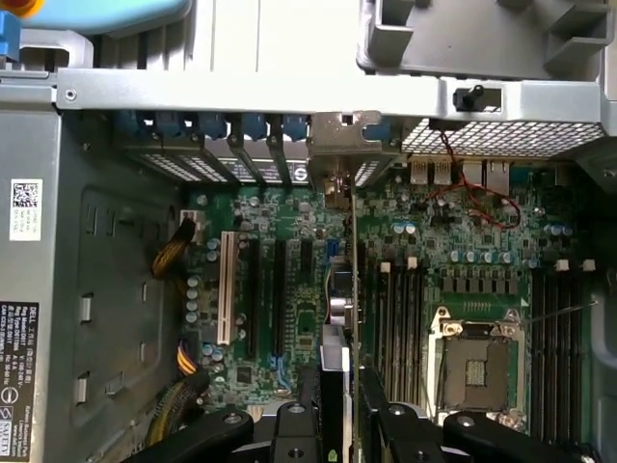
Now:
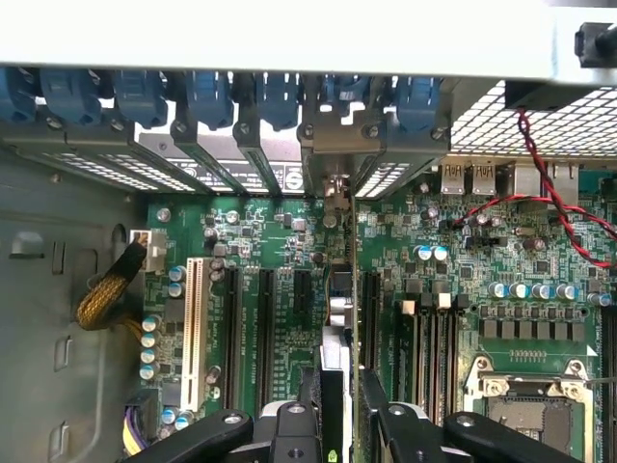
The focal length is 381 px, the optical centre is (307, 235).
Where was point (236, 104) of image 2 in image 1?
[268, 124]
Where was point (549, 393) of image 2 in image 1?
[492, 333]
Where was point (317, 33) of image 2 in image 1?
[319, 93]
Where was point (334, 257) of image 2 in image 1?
[331, 232]
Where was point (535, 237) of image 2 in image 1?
[482, 217]
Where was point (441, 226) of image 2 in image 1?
[411, 208]
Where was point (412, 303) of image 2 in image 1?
[388, 264]
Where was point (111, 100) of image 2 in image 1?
[190, 122]
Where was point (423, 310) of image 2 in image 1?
[397, 269]
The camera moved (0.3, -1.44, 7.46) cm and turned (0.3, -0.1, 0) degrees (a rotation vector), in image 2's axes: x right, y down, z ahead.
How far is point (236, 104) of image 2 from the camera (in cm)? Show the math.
Same point in image 1: (268, 124)
Lens distortion: small
Corrected for the turn = (268, 124) rotated by (-0.3, 0.1, 0) degrees = (269, 126)
Disparity in x = 269 - 236 = 33 px
Pixels from centre = 269 - 307 = -38 px
Depth = (focal length × move right - pixels from centre × move ahead) / disparity = (381 × 0.3 - (-38) × 7.46) / 33 = (114.3 - (-283.48)) / 33 = 397.78 / 33 = 12.1 cm
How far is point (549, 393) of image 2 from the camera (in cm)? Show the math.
Same point in image 1: (492, 333)
Lens distortion: small
Corrected for the turn = (492, 333) rotated by (-0.3, 0.1, 0) degrees = (493, 335)
Disparity in y = 335 - 393 = -58 px
Pixels from centre = 335 - 235 = 100 px
Depth = (focal length × move down - pixels from centre × move ahead) / disparity = (381 × (-1.44) - 100 × 7.46) / (-58) = (-548.64 - 746) / (-58) = -1294.64 / (-58) = 22.3 cm
